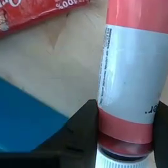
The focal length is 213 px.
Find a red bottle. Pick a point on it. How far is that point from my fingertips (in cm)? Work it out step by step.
Where the fingertips would meet: at (124, 107), depth ~ 11.0 cm
Red bottle: at (139, 54), depth ~ 7.5 cm
Ahead = object depth - fingertip depth = 7.5 - 11.0 = -3.5 cm
Right of the fingertips ~ 0.2 cm
Down from the fingertips ~ -2.5 cm
Total distance = sqrt(ahead**2 + right**2 + down**2) = sqrt((-3.5)**2 + 0.2**2 + (-2.5)**2) = 4.3 cm
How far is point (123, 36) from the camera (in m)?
0.075
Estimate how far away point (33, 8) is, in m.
0.157
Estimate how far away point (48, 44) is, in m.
0.180
